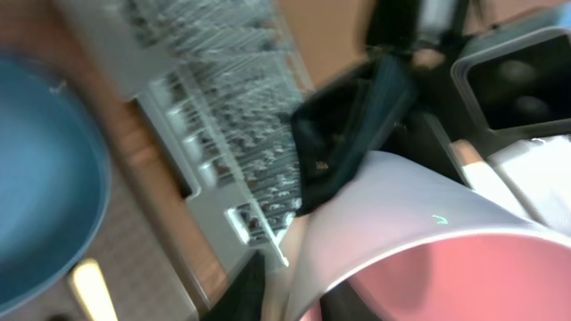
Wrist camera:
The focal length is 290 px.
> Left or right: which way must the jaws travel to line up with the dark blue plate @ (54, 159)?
Left.
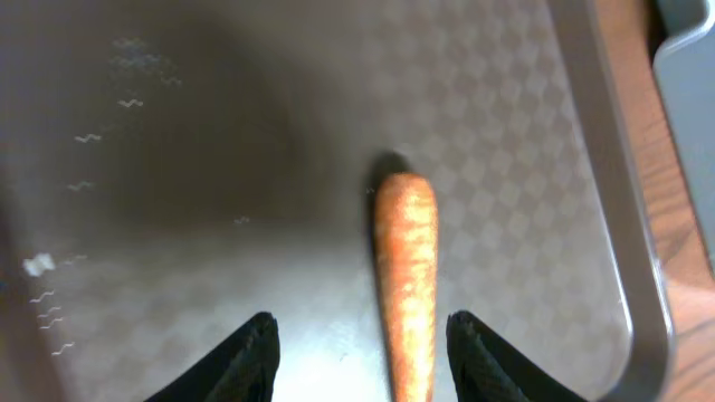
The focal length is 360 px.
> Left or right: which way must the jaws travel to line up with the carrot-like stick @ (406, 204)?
Right.
